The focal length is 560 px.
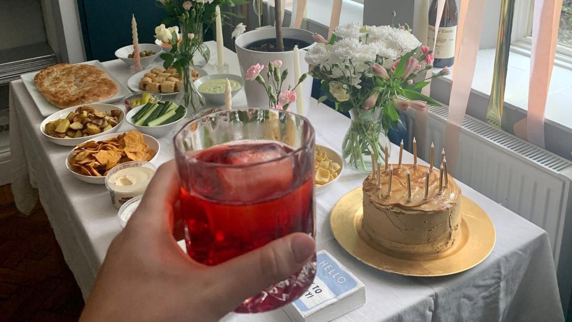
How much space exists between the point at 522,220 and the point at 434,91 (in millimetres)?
638

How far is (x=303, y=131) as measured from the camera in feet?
1.84

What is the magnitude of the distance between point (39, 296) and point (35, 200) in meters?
0.35

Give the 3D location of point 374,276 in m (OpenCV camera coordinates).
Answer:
(0.15, 0.19, 0.92)

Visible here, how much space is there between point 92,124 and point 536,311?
1079 millimetres

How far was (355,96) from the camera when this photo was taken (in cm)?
110

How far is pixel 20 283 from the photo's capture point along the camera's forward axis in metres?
2.10

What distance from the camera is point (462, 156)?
1467 millimetres

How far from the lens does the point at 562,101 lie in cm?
140

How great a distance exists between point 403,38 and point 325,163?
31cm

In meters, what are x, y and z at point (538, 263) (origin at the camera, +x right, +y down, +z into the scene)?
(0.46, 0.18, 1.02)

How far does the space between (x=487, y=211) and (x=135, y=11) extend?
217 centimetres

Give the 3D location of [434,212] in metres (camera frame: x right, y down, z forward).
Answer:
(0.23, 0.08, 0.88)

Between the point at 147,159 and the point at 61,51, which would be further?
the point at 61,51

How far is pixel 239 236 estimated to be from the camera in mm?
500

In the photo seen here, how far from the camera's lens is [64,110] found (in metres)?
1.50

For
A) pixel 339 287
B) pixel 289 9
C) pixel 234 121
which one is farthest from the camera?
pixel 289 9

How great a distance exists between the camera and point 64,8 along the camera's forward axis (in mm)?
2596

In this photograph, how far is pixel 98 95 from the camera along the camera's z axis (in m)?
1.61

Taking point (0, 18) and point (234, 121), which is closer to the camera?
point (234, 121)

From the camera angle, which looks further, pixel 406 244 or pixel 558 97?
pixel 558 97

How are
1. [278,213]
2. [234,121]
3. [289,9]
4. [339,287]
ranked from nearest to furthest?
[278,213]
[234,121]
[339,287]
[289,9]

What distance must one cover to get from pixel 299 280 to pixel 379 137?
67 centimetres
